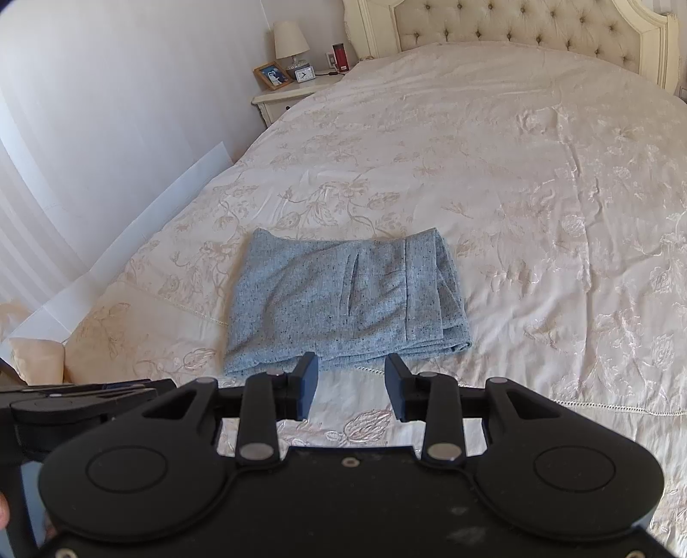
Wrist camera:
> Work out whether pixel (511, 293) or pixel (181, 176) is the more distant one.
pixel (181, 176)
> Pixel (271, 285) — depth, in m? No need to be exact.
0.46 meters
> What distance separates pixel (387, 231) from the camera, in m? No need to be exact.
0.52 meters
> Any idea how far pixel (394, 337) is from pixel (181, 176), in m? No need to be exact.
1.45 meters
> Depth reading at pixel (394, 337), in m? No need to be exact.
0.35 meters
